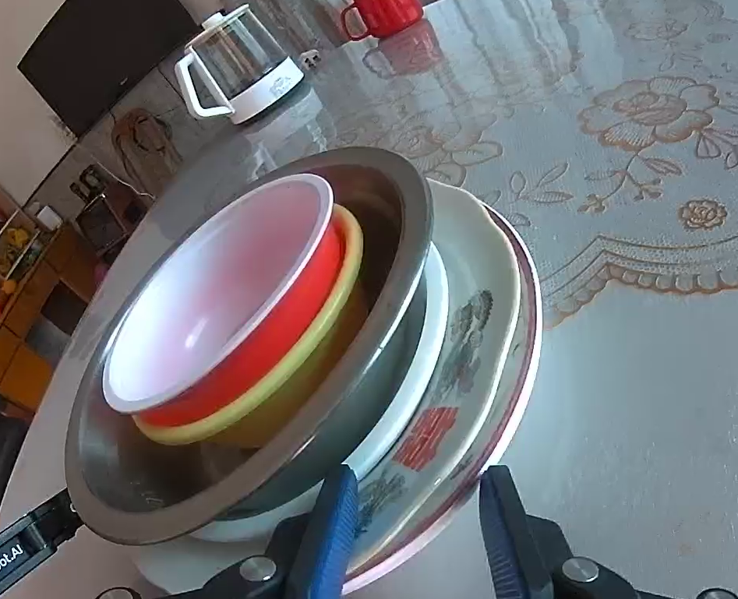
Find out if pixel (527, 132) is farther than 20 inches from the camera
no
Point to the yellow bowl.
(273, 407)
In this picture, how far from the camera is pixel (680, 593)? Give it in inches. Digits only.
3.5
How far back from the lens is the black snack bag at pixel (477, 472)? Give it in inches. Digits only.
no black snack bag in this image
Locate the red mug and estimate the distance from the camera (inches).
(382, 8), 24.2 inches
